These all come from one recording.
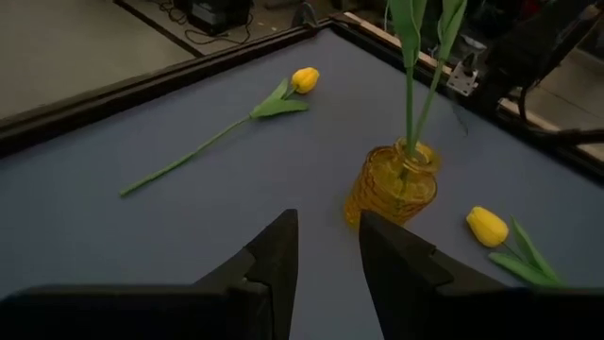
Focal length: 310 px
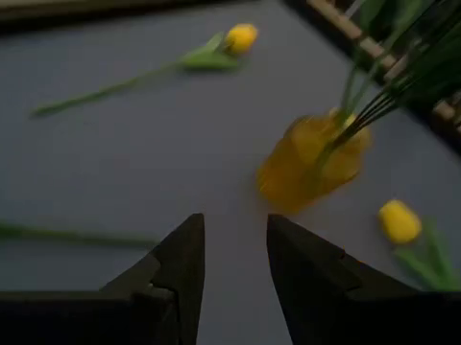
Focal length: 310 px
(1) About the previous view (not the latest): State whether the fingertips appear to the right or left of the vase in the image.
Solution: left
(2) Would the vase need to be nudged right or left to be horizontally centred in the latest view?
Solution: left
